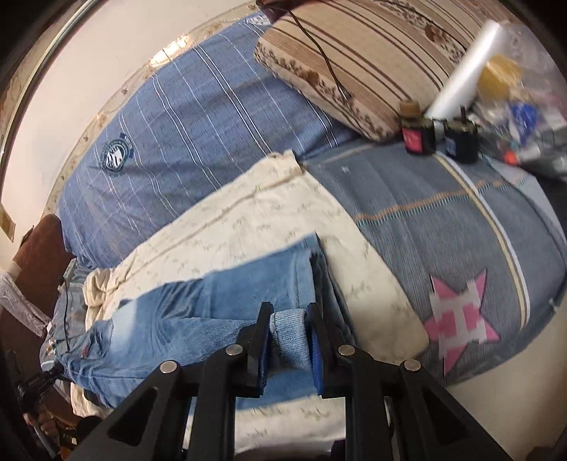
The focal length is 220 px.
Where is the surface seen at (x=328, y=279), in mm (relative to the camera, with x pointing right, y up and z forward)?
(38, -29, 201)

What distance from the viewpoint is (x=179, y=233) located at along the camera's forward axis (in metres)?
0.474

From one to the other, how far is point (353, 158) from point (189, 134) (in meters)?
0.405

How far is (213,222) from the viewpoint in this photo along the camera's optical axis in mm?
405

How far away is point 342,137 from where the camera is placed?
1.491 feet

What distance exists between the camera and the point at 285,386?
15.7 centimetres

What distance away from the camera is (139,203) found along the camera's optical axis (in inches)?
20.69

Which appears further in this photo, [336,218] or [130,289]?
[130,289]

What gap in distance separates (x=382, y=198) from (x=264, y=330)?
0.232 meters

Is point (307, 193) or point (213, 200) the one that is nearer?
point (307, 193)

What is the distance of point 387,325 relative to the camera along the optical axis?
0.549 feet

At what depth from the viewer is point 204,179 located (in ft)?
1.660

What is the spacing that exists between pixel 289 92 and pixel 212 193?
32.0cm

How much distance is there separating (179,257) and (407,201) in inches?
16.08

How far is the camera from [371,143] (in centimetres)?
37.0

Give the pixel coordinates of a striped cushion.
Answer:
(372, 53)

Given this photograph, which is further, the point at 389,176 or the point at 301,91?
the point at 301,91

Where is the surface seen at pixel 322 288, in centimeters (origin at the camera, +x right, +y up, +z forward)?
(3.2, -3.6, 19.4)
